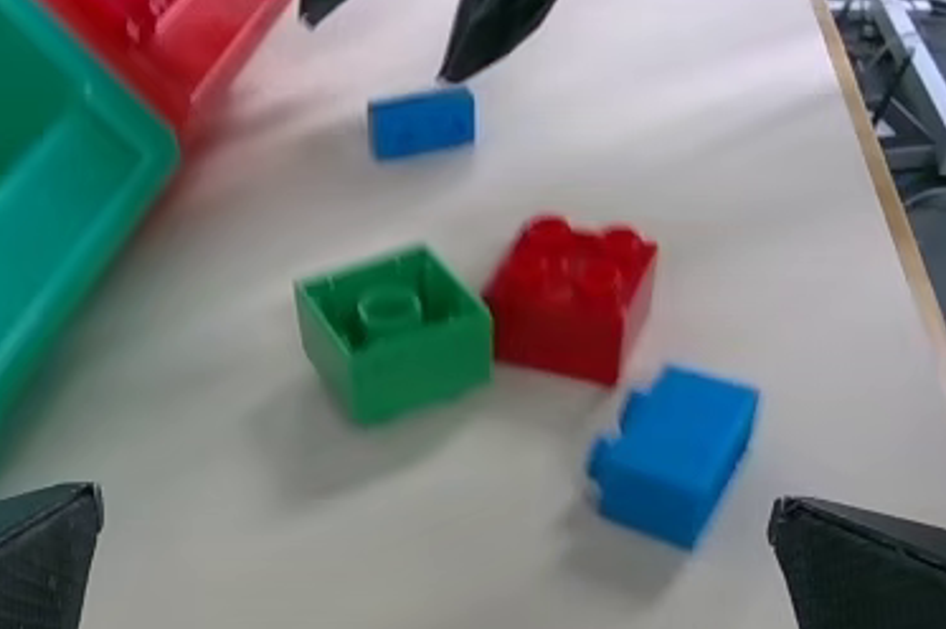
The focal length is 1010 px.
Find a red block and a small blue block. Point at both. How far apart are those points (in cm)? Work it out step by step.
Red block: pixel (566, 295), depth ≈ 21.2 cm
Small blue block: pixel (663, 470), depth ≈ 18.1 cm
Difference in the image plane ≈ 3.9 cm
Depth difference = 21.2 - 18.1 = 3.1 cm
Distance = √(difference in the image plane² + depth difference²) = √(3.9² + 3.1²) = 5.0 cm
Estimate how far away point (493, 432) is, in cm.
20.7
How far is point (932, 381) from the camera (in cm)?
19.8
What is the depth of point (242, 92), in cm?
34.3
